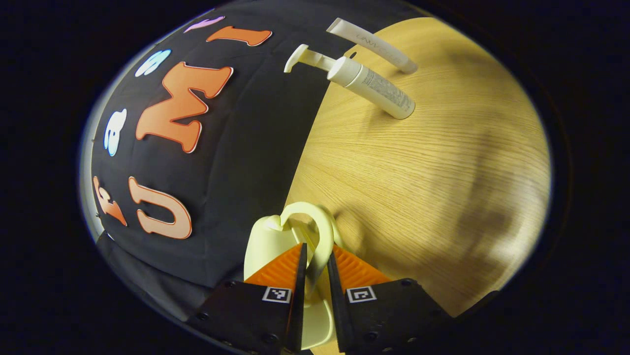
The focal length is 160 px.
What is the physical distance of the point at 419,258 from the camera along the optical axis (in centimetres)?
12.2

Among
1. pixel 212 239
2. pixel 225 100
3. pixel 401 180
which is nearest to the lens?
pixel 401 180

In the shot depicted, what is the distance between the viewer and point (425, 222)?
0.436 ft

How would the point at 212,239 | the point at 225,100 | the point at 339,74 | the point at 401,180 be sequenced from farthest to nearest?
1. the point at 212,239
2. the point at 225,100
3. the point at 401,180
4. the point at 339,74

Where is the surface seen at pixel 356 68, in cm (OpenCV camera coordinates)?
(4.6, -14.0, 12.7)

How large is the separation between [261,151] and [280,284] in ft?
1.771

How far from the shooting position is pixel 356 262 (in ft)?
0.342

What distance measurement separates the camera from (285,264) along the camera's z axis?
0.337 feet

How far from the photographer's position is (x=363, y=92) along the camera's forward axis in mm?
156

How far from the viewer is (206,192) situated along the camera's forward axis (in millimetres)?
496

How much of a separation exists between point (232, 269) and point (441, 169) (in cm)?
92.8

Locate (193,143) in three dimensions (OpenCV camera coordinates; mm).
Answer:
(-426, -150, 422)

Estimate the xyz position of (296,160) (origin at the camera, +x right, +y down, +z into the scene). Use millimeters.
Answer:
(-71, -91, 622)

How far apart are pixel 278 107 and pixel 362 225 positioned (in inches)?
20.85

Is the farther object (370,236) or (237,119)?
(237,119)

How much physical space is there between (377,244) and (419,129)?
183mm

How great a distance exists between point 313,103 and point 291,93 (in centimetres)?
10.4

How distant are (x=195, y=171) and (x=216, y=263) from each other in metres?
0.529

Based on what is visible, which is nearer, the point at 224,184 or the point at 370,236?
the point at 370,236

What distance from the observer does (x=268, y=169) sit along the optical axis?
1.907ft

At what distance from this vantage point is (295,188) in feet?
1.940

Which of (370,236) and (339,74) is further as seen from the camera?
(370,236)

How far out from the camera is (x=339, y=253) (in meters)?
0.121
